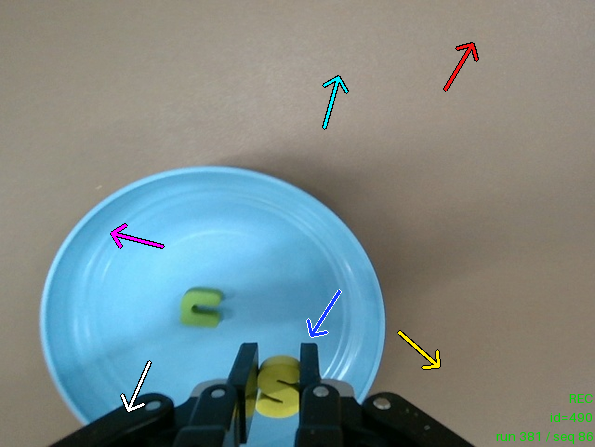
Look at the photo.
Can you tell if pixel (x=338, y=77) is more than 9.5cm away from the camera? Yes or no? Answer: yes
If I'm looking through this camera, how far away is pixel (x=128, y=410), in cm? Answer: ~10.6cm
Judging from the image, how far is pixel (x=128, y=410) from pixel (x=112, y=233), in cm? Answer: ~12.2cm
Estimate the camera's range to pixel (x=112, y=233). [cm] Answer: ~20.2cm
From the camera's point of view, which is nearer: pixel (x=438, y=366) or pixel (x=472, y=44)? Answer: pixel (x=472, y=44)
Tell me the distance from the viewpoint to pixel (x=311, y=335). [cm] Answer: ~23.0cm
